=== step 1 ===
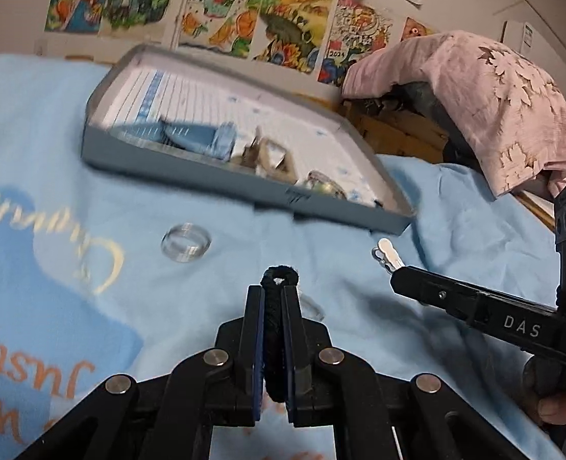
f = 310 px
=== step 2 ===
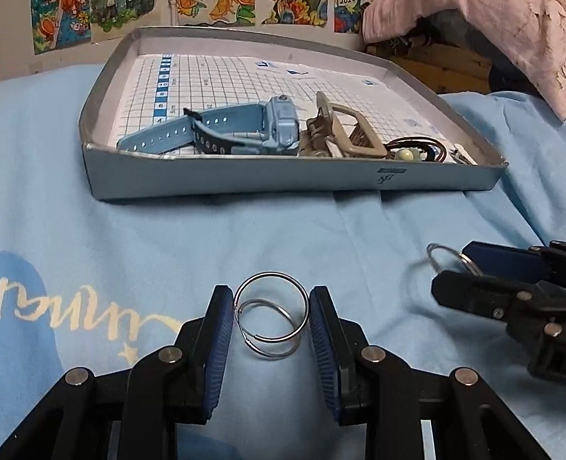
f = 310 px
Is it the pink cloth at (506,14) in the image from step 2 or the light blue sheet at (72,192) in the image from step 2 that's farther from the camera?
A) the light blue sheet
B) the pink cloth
B
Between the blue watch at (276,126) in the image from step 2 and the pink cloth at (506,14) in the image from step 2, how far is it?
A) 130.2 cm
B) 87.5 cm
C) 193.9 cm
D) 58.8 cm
D
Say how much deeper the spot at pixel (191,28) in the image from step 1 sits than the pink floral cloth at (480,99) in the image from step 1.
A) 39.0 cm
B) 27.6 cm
A
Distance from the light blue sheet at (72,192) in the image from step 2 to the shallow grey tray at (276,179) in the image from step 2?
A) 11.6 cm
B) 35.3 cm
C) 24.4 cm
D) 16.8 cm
A
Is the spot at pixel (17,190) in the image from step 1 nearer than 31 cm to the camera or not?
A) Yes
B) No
A
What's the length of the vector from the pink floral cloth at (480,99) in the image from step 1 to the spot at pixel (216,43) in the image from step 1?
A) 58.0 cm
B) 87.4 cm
B
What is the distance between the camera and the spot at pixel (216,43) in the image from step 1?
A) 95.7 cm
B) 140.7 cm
A
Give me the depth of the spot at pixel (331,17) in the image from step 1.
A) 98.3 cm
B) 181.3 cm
A
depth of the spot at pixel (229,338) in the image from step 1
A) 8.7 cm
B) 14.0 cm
A
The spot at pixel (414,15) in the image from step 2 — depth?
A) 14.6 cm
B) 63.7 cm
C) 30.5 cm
B
